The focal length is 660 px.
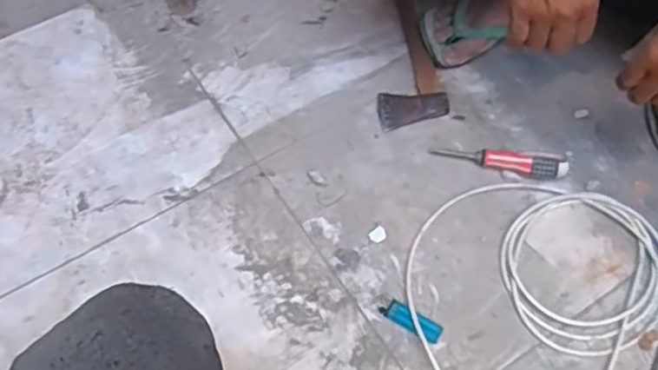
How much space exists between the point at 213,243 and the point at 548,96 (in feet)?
1.704

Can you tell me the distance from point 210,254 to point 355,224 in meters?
0.187

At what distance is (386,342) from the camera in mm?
775

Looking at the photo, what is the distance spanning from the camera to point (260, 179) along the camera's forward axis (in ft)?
2.878

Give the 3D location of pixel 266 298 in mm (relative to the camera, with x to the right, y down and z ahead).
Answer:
(-75, 137, 799)

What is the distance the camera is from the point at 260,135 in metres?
0.912

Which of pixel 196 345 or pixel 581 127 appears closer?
pixel 196 345

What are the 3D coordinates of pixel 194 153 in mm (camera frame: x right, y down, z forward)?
(-183, -43, 898)

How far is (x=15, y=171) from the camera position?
2.881ft

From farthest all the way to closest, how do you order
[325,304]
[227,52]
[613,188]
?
[227,52], [613,188], [325,304]

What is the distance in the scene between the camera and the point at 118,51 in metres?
0.978

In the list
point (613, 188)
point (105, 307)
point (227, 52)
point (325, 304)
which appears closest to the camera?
point (105, 307)

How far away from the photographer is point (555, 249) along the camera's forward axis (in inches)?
32.94

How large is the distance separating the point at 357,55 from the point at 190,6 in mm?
264

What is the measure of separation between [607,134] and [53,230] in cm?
75.6

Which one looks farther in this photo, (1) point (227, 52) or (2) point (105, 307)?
(1) point (227, 52)

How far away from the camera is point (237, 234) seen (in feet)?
2.743

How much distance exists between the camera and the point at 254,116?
931mm

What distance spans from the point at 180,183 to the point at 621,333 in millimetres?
577

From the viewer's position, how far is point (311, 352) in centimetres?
76.7

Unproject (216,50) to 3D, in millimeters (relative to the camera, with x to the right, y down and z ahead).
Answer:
(-168, -200, 985)

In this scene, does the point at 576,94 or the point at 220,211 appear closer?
the point at 220,211

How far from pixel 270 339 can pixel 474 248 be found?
0.278 m
